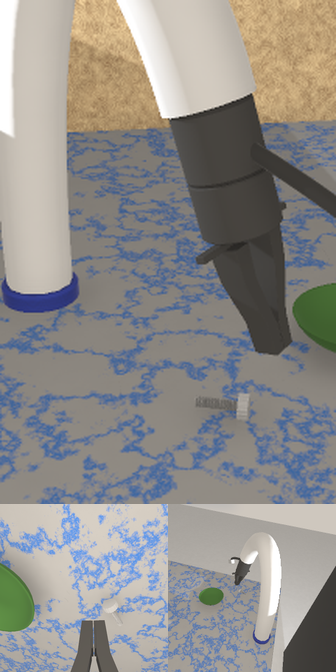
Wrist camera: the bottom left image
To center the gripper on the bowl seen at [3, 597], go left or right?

left

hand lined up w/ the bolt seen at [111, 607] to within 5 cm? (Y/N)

Y

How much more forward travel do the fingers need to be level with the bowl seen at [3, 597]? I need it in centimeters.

7.8 cm

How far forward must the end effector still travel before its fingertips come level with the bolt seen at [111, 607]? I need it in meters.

0.040 m

